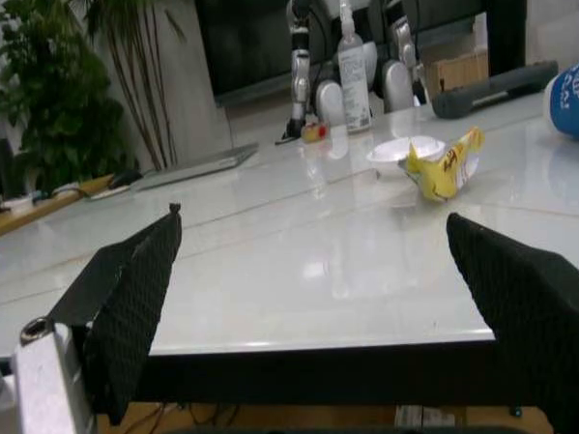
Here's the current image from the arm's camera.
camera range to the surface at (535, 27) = 159.8 centimetres.
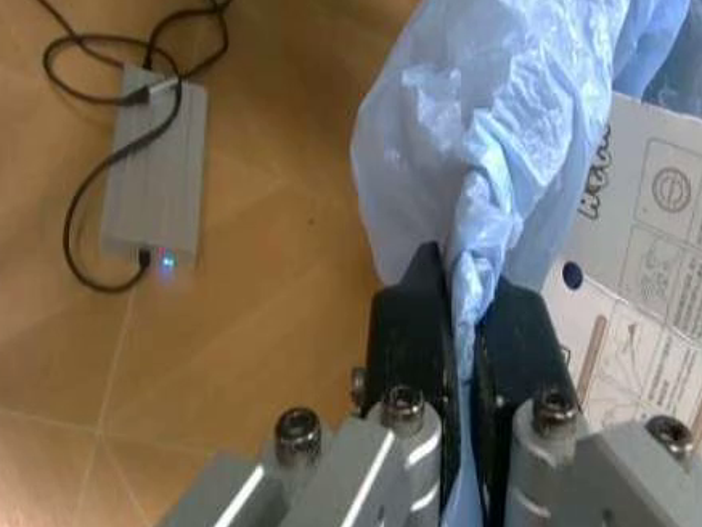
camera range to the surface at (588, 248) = 15.4 centimetres.
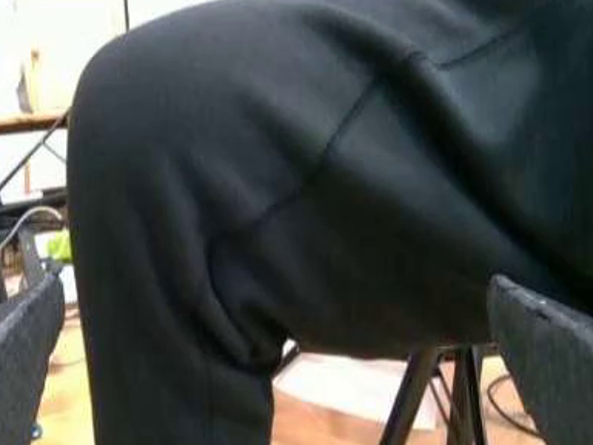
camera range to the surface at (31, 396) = 8.2 centimetres.
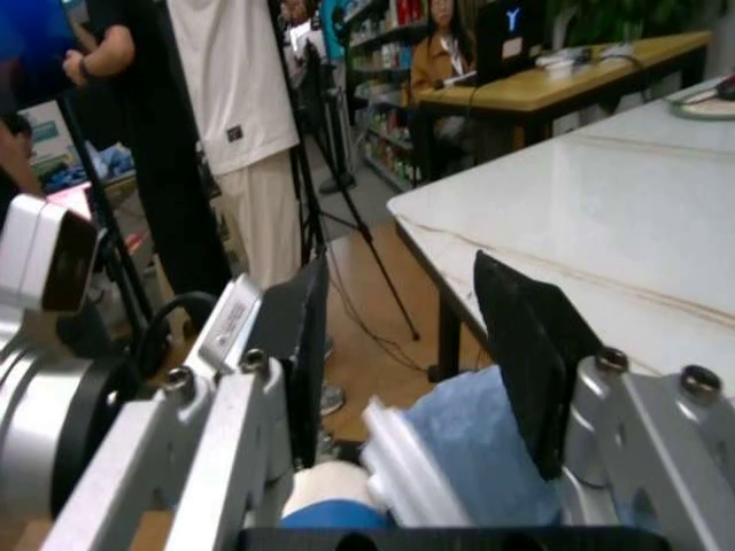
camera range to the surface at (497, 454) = 21.0 centimetres.
